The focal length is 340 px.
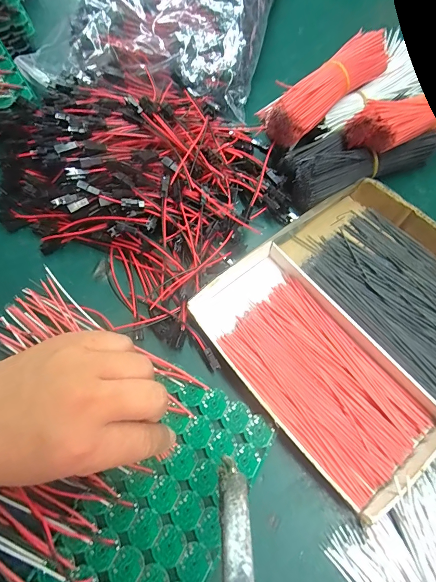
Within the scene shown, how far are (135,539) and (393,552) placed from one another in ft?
0.533

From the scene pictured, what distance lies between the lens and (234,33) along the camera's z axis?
361 millimetres

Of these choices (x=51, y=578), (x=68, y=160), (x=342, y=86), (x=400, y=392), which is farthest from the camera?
(x=342, y=86)

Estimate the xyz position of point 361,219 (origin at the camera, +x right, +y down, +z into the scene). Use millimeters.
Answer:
(131, -65, 312)

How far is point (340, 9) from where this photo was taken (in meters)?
0.455

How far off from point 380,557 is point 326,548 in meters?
0.032

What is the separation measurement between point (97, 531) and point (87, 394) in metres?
0.110

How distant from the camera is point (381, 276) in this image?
287 mm

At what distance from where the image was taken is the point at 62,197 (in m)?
0.293

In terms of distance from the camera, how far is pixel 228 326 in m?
0.271

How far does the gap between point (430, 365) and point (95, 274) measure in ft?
0.914

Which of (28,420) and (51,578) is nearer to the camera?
(28,420)

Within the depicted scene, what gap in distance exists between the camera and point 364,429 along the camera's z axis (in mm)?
242

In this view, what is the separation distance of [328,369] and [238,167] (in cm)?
19.4

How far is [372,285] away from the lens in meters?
0.283

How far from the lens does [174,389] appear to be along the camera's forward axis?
254mm

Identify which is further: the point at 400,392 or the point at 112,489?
the point at 400,392

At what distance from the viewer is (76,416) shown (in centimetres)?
16.7

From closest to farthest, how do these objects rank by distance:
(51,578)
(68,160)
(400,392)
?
1. (51,578)
2. (400,392)
3. (68,160)

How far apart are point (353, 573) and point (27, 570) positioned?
0.201m

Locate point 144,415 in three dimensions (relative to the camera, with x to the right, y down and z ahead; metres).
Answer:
(-0.041, 0.069, 0.190)

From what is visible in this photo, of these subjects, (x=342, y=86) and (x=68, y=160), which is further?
(x=342, y=86)

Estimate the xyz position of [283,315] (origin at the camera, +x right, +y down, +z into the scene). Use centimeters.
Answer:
(5.3, 2.0, 27.4)
